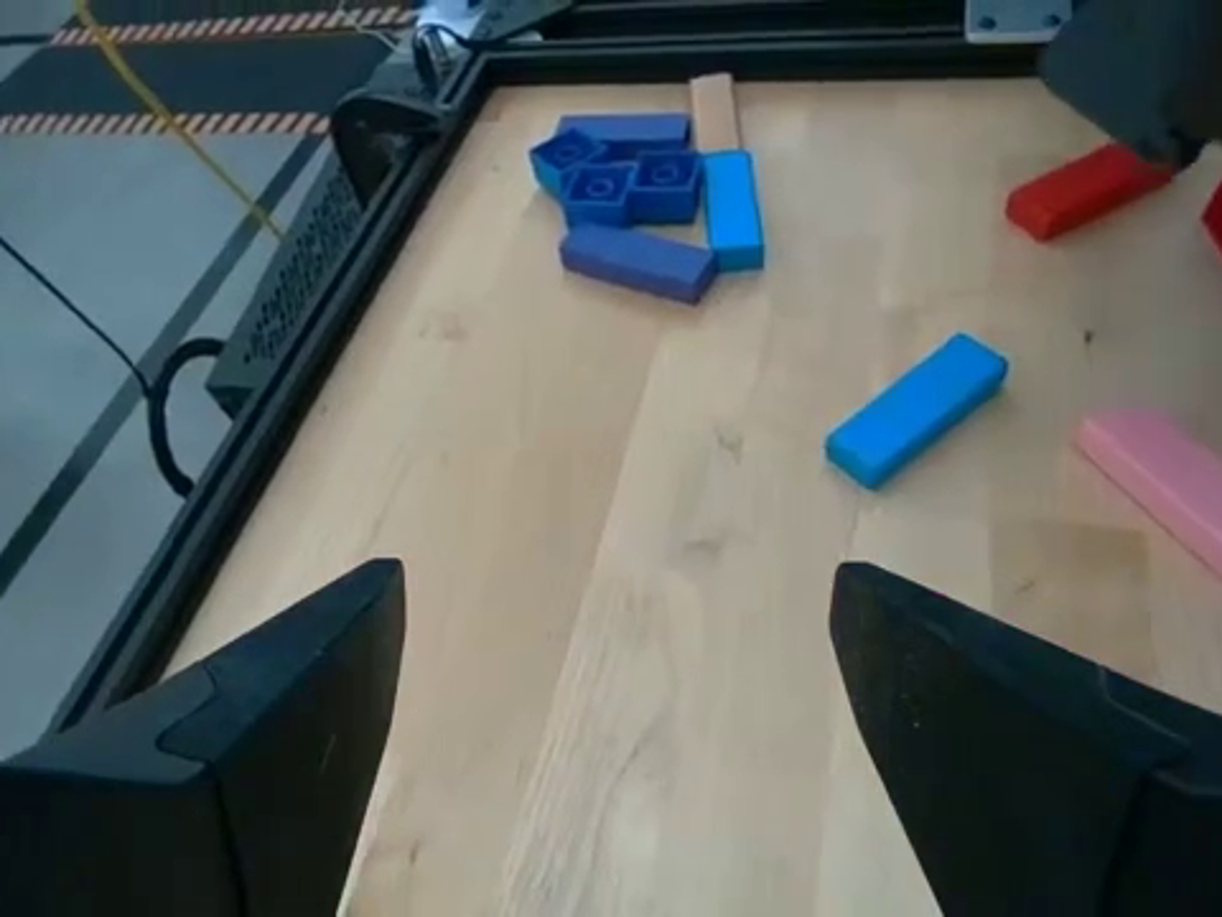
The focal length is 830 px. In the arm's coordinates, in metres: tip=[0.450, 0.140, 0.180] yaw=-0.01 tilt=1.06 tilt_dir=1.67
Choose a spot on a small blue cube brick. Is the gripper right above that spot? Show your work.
Small blue cube brick: pixel (668, 179)
Going straight down, the gripper lands at: (699, 912)
Gap right in the picture ≈ 0.027 m (measured parallel to the ground, though from here the point appears left of the landing spot)
Gap up in the picture ≈ 0.330 m
Picture right, in the arm's axes = (cos(yaw), sin(yaw)) = (cos(-0.01), sin(-0.01)) = (1.000, -0.010)
Picture up, in the arm's axes = (-sin(yaw), cos(yaw)) = (0.010, 1.000)
Move = gap right · picture right + gap up · picture up = 0.027 · (1.000, -0.010) + 0.330 · (0.010, 1.000) = (0.030, 0.330) m
New position = tip + move = (0.450, 0.140) + (0.030, 0.330) = (0.480, 0.470) m
Distance to move = √(0.030² + 0.330²) = 0.331 m
Lined up (within 0.02 m)? 0.331 ≥ 0.02, so no
